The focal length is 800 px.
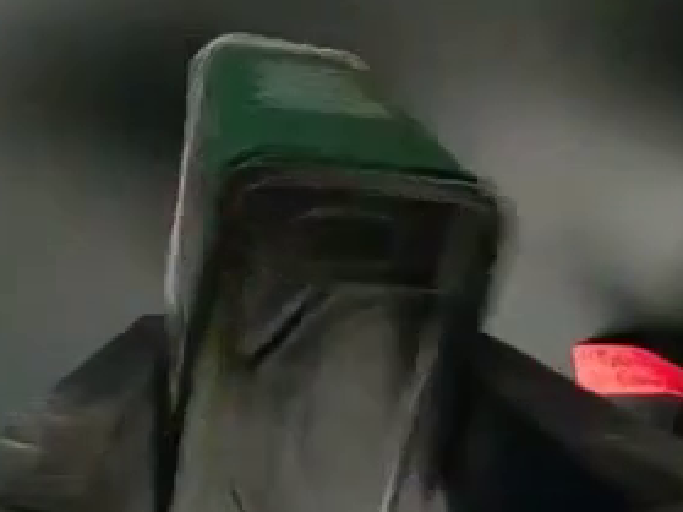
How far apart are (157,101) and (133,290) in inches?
1.60

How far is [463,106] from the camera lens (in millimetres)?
156

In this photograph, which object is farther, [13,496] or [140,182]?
[140,182]

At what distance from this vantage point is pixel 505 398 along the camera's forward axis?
0.275 ft

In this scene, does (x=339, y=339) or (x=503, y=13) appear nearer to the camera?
(x=339, y=339)

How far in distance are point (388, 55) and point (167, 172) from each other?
0.048m

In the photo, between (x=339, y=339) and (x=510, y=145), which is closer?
(x=339, y=339)

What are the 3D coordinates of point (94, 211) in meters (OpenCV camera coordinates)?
(-0.050, -0.009, 0.155)

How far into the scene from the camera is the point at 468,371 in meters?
0.092

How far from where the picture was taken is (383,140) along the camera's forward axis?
0.089 meters

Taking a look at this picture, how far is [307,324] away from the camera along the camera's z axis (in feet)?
0.275

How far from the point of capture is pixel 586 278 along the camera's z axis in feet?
0.572

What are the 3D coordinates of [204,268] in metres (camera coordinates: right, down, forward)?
(-0.014, 0.001, 0.082)

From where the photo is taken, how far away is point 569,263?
0.566 feet

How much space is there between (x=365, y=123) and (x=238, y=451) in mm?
41

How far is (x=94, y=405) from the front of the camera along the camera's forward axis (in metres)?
0.075

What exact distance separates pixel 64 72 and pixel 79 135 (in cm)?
1.3

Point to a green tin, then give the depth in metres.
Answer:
[314,202], 0.079 metres
